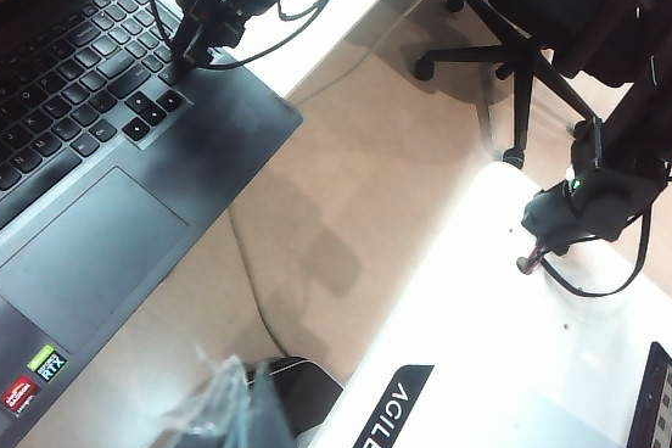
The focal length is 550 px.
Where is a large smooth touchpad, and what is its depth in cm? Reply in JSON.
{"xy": [88, 245], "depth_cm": 39.9}
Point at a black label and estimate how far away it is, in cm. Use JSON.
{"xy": [391, 415], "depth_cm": 44.5}
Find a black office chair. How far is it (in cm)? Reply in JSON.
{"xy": [567, 1], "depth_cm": 145.1}
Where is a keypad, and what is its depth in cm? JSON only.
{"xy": [149, 73], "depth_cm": 48.5}
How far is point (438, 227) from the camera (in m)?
1.507
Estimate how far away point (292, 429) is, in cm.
101.7
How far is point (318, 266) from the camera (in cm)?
132.1
